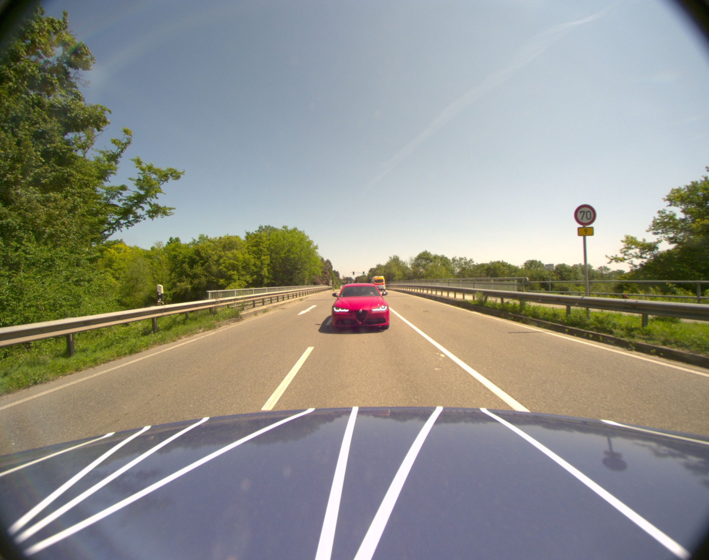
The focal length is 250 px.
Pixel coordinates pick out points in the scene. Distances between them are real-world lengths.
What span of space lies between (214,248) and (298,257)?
52.6 ft

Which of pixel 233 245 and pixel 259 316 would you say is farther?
pixel 233 245

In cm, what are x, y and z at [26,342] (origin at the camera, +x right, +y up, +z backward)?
(-544, -99, -411)

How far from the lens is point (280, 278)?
65.3 metres

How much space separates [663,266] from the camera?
686 inches

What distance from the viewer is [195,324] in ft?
28.0

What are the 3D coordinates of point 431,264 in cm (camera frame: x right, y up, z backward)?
(1725, 416, -5689)

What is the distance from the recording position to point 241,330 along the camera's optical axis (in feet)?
29.3

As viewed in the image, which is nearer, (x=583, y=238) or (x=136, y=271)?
(x=583, y=238)

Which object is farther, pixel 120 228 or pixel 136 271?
pixel 136 271

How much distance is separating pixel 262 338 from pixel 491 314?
8.91 m

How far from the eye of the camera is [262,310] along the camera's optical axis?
43.2ft

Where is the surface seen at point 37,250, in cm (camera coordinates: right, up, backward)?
(-825, 84, -645)

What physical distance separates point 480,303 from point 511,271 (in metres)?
71.7

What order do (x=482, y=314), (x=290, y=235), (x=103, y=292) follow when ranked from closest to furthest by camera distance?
(x=103, y=292) < (x=482, y=314) < (x=290, y=235)

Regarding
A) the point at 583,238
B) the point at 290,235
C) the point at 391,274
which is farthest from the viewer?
the point at 391,274

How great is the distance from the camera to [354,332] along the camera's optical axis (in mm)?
7989

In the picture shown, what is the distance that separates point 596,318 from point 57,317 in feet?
49.0

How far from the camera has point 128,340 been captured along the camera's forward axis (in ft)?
21.2

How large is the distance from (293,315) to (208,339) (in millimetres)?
5084

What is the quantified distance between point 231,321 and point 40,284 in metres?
5.22

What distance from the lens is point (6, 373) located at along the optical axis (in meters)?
4.68

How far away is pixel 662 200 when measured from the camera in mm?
18907
